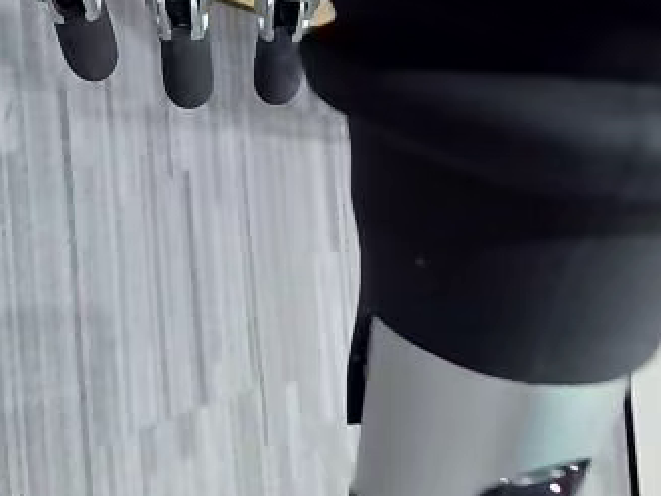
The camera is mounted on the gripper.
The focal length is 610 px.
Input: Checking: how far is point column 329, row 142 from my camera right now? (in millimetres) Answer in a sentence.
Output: The depth of point column 329, row 142 is 1185 millimetres.
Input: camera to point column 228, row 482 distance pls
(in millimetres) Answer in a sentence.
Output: Along the camera's viewing axis, point column 228, row 482 is 953 millimetres out.
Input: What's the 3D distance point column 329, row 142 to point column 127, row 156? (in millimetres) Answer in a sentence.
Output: A string stretched from point column 329, row 142 to point column 127, row 156 would measure 476 millimetres.
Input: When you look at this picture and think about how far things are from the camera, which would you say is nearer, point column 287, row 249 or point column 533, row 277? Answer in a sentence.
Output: Between point column 287, row 249 and point column 533, row 277, the one that comes first in depth is point column 533, row 277.
